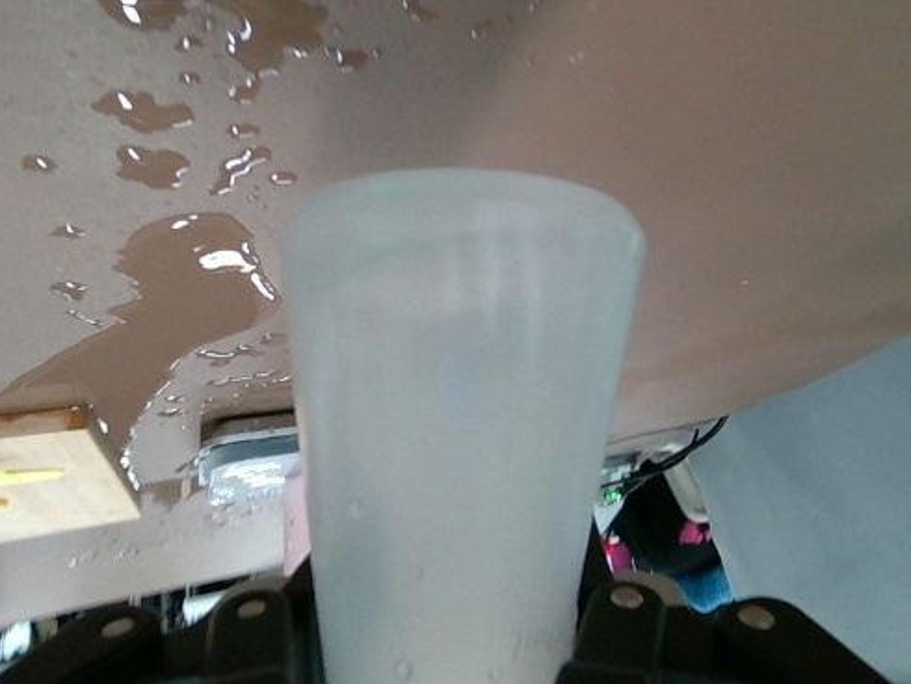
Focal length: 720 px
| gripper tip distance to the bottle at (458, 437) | 0.06 meters |
